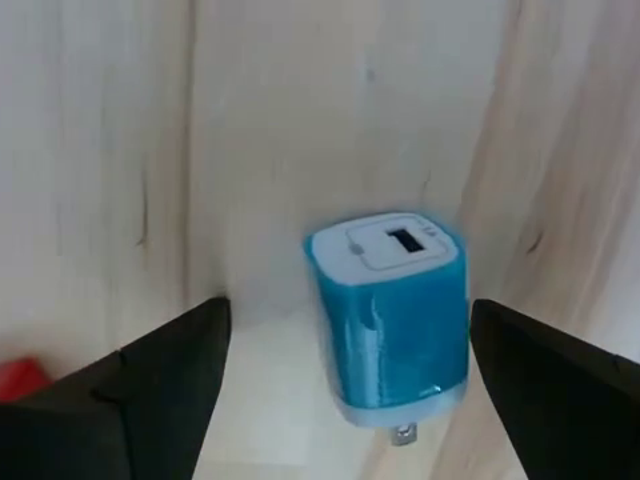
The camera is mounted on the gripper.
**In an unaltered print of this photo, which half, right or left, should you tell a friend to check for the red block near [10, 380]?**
left

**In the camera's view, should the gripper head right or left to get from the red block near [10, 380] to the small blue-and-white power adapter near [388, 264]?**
right

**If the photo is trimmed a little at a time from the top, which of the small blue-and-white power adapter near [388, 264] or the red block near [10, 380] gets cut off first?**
the small blue-and-white power adapter

